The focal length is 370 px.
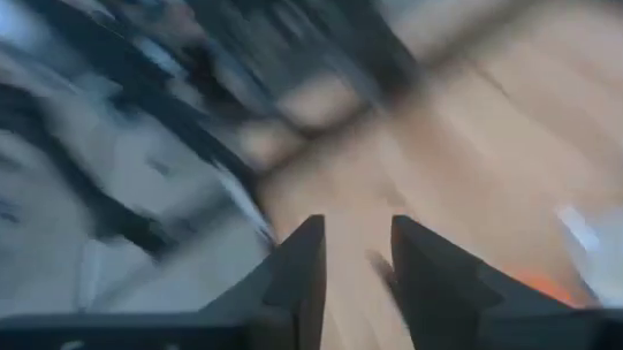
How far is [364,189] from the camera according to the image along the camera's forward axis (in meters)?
0.635

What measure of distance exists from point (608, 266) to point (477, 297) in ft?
1.093

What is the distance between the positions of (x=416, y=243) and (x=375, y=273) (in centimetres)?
48.5

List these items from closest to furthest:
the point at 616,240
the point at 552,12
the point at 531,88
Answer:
the point at 616,240 < the point at 531,88 < the point at 552,12

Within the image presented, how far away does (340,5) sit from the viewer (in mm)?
644

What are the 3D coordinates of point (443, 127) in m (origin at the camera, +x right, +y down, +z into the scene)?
(0.223, -0.080, 0.621)

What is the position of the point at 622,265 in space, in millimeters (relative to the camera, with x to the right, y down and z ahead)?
(257, 75, 296)

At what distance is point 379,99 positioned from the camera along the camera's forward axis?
2.384 ft

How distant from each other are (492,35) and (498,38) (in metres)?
0.014

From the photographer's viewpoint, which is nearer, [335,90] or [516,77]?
[516,77]

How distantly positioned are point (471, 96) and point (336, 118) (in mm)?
254

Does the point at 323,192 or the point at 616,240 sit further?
the point at 323,192

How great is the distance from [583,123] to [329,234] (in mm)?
407

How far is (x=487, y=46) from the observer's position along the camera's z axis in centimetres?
66.4

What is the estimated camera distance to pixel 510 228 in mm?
444

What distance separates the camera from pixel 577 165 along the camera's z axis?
1.582ft

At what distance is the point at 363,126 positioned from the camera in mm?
711

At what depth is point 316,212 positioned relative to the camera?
662 mm

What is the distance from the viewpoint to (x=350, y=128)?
0.727 m

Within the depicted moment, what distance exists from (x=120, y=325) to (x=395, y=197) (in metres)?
0.582

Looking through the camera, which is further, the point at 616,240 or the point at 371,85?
the point at 371,85

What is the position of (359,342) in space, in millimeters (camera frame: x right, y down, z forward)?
(66, 229, 509)

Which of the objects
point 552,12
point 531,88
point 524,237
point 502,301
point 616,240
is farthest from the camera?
point 552,12
